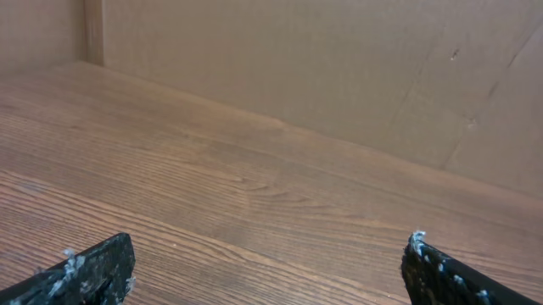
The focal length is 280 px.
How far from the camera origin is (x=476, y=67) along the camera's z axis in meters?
0.514

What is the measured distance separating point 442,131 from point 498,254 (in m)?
0.266

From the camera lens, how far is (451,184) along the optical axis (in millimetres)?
559

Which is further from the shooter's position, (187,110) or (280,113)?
(280,113)

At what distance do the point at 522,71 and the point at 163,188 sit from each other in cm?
65.0

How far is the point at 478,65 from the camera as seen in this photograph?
51.2 cm

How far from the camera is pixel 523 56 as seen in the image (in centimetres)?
49.4

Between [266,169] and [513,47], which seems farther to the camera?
[513,47]

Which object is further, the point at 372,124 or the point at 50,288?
the point at 372,124

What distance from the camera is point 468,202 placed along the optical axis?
1.673 feet

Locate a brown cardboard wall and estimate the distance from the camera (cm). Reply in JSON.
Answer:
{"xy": [280, 58], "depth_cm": 57.0}

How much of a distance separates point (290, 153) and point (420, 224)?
0.237 metres

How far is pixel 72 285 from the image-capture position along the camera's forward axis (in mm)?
66

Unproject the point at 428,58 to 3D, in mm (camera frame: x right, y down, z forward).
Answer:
(297, -180, 522)

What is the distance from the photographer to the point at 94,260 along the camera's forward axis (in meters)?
0.074

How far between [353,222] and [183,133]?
310 millimetres

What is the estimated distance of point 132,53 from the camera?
621 mm

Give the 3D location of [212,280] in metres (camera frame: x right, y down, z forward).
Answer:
(-0.057, 0.120, 0.261)
